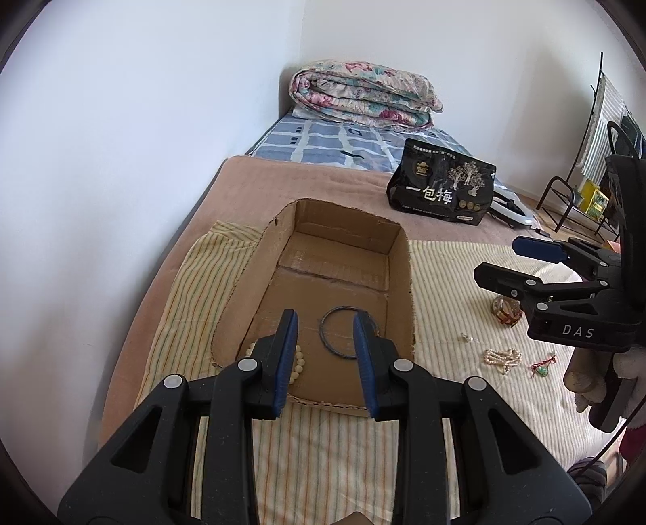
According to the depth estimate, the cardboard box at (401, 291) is 28.4 cm from the camera.
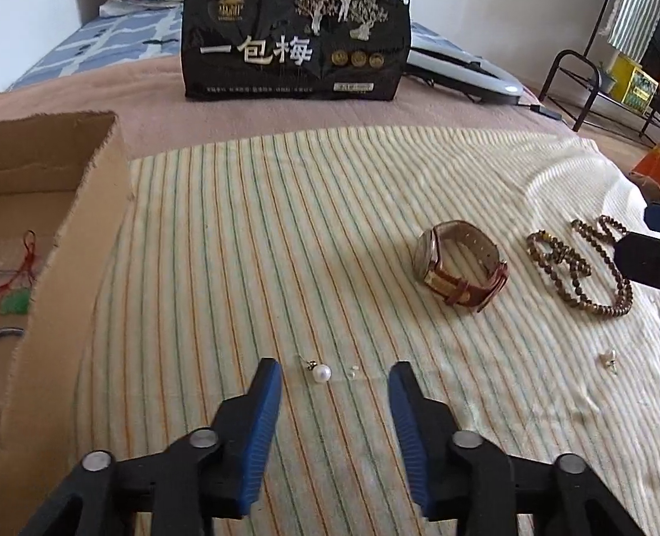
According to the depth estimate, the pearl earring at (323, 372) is 16.1 cm from the camera.
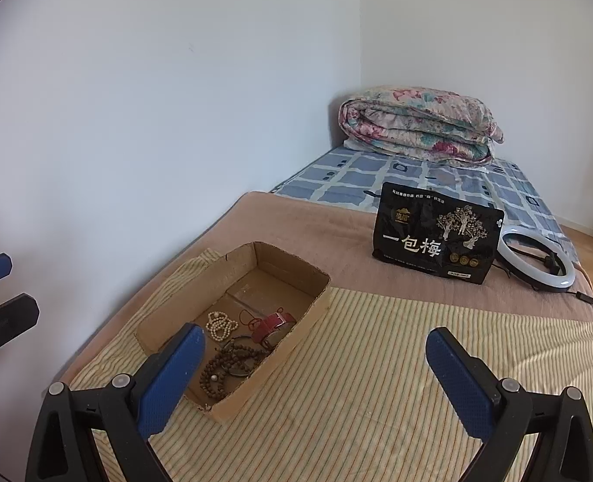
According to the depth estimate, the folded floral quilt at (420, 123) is 99.0 cm from the camera.
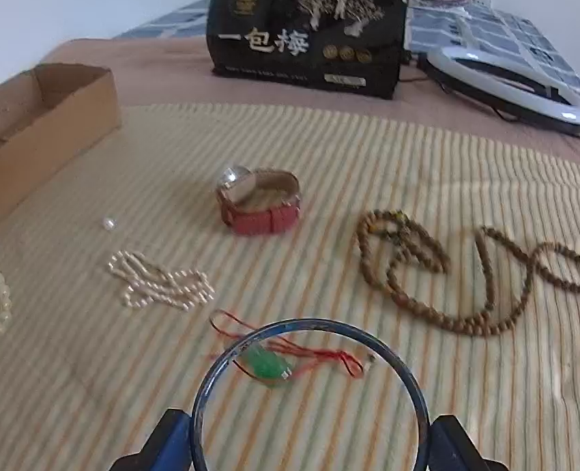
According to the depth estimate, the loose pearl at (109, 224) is 29.1 cm from the camera.
